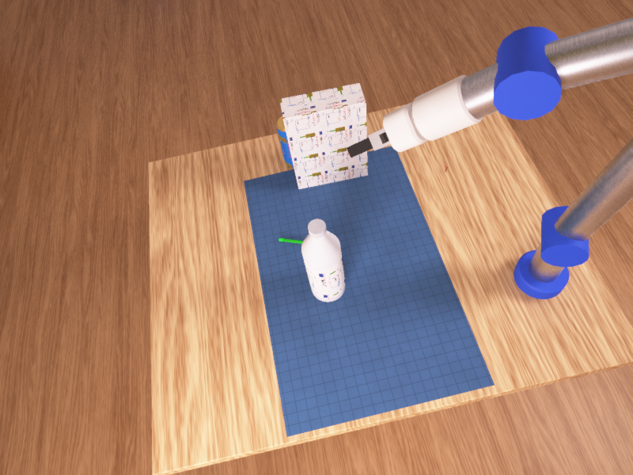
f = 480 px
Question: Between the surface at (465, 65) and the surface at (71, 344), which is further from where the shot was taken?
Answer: the surface at (465, 65)

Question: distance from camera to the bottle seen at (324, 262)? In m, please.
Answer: approx. 0.82 metres

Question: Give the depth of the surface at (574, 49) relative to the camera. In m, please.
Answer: approx. 0.51 metres

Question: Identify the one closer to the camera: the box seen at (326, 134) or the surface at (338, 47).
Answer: the box seen at (326, 134)

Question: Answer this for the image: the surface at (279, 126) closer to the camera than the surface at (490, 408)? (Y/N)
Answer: Y

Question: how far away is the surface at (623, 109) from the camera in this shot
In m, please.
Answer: approx. 2.06 metres

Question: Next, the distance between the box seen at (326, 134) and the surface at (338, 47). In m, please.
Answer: approx. 1.68 metres

